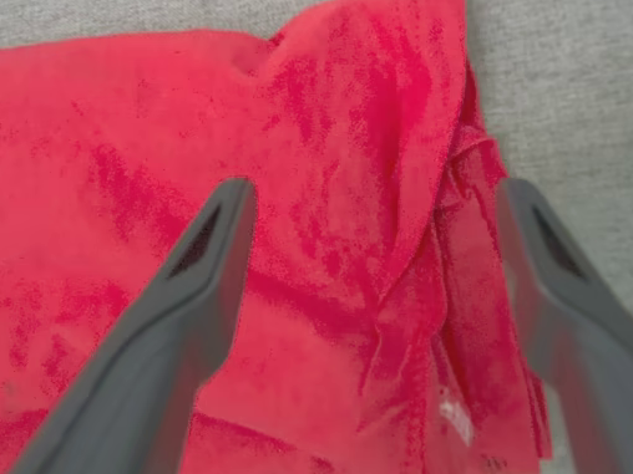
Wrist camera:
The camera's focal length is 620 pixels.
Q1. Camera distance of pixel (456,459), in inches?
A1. Estimated at 6.5in.

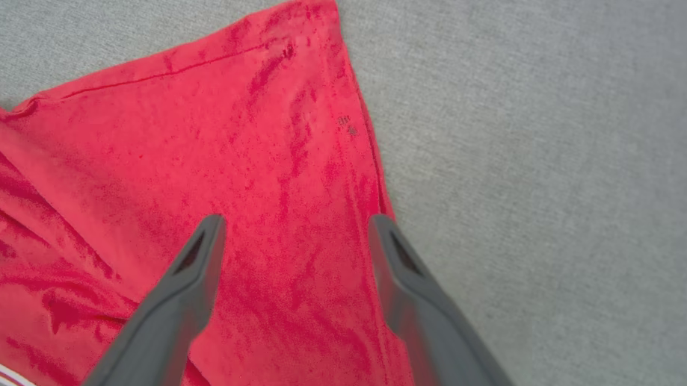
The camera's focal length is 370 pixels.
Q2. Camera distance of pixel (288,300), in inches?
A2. Estimated at 8.1in.

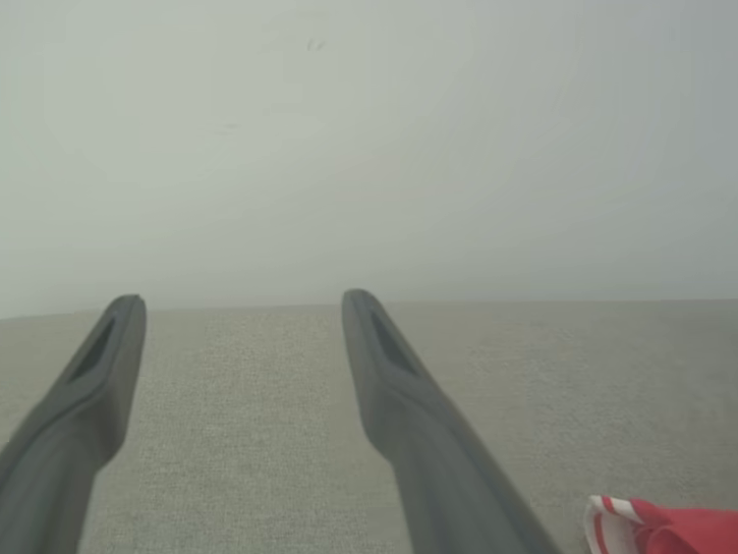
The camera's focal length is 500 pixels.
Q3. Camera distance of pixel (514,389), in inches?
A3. Estimated at 15.3in.

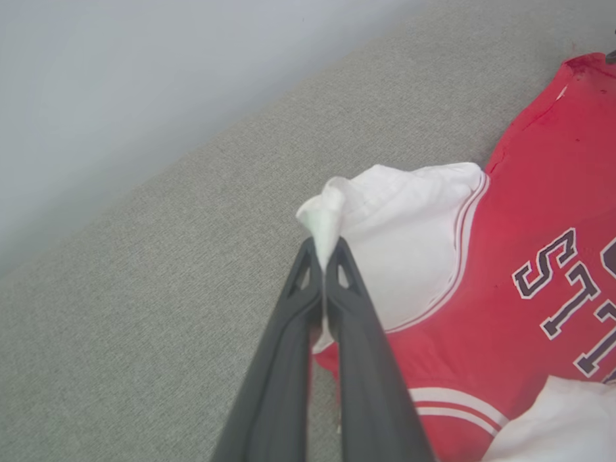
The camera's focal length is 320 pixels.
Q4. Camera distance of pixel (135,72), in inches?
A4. Estimated at 15.7in.

